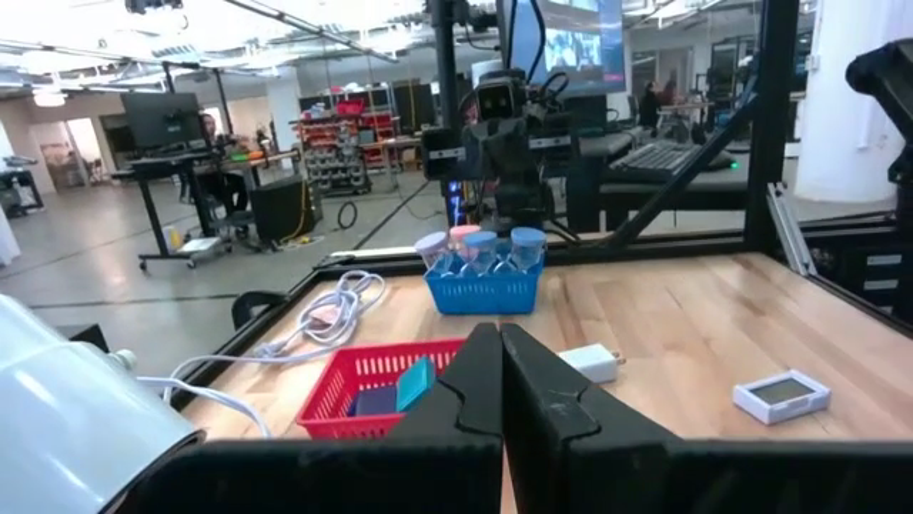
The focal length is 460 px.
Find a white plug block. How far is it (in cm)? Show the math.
Position in the image: (591, 359)
Edges: (577, 348), (616, 377)
Apparent size = sqrt((616 - 577)^2 + (377 - 348)^2) = 49 px
Actual size ≈ 4.4 cm
Depth = focal length * actual size / apparent size = 460 * 4.4 / 49 = 41.3 cm
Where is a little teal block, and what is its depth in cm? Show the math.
Position in the image: (417, 379)
Edges: (396, 400), (433, 363)
Apparent size = sqrt((433 - 396)^2 + (400 - 363)^2) = 52 px
Actual size ≈ 4.5 cm
Depth = focal length * actual size / apparent size = 460 * 4.5 / 52 = 39.8 cm
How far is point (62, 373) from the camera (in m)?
0.26
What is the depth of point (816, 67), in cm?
340.0
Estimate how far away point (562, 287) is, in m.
0.67
